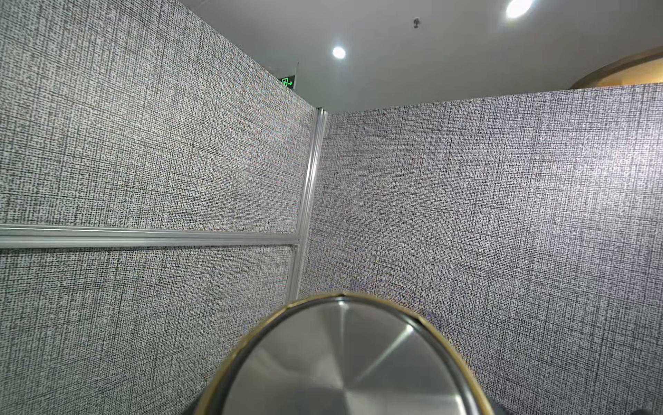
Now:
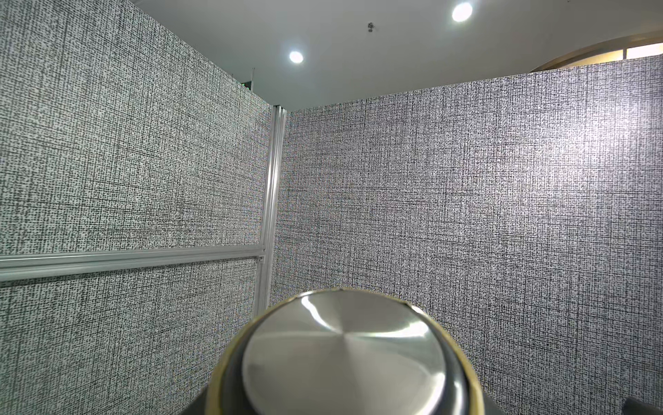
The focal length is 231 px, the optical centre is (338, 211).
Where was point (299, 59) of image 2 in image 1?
[342, 55]
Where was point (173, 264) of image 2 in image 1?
[226, 245]
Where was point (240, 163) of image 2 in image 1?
[284, 160]
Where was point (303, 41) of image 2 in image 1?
[346, 36]
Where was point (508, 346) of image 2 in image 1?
[525, 359]
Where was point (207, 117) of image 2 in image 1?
[259, 120]
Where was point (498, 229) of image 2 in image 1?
[525, 245]
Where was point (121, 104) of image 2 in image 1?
[197, 111]
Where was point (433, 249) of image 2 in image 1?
[458, 257]
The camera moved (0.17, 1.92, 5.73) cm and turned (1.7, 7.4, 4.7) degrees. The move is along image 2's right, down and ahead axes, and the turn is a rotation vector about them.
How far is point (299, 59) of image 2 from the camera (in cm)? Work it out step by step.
In image 1: (342, 55)
Lens distortion: small, but non-square pixels can throw off triangulation
Estimated depth ≈ 226.1 cm
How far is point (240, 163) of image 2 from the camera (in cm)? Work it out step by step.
In image 1: (284, 160)
Lens distortion: small
Without the rotation = (284, 160) rotated by (-1.7, -7.4, -4.7) degrees = (248, 171)
Shift in x = 248 − 240 = 8 px, too small to triangulate
Estimated depth ≈ 71.8 cm
